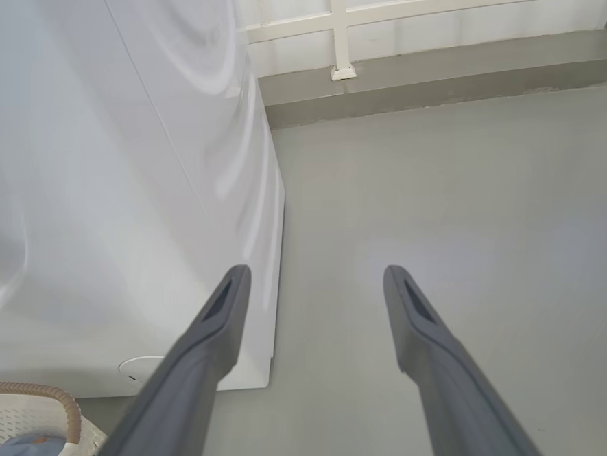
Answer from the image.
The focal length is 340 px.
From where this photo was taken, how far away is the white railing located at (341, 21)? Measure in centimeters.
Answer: Somewhere near 81.8 centimeters.
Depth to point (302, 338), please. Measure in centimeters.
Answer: 48.1 centimeters or so.
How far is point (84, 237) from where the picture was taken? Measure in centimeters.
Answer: Depth: 22.9 centimeters.
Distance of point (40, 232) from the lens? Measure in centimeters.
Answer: It's 22.5 centimeters away.
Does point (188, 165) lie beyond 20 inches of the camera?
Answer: Nope
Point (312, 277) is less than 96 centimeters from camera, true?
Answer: Yep
